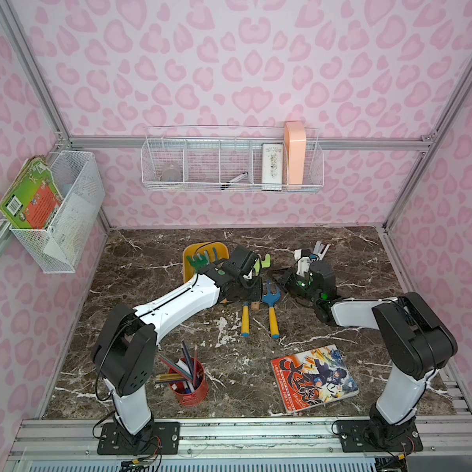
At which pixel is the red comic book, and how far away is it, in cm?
(312, 377), 82.8 cm
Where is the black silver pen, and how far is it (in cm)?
(224, 186), 92.3 cm
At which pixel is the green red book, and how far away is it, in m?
(30, 200), 0.726 m
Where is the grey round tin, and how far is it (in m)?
(170, 174), 0.987 m
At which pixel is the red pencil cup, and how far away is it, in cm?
(187, 379), 79.3 cm
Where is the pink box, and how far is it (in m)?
(294, 131), 0.838 m
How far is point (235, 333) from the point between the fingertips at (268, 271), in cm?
22.2
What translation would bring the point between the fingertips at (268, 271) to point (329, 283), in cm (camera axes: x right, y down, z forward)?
13.6, 1.8, -18.5
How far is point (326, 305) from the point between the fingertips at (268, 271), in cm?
24.6
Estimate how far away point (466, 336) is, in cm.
88.2
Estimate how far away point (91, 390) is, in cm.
83.3
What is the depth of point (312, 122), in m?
0.952
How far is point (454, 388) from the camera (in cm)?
84.9
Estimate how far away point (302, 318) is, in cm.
96.8
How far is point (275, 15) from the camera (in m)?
0.742
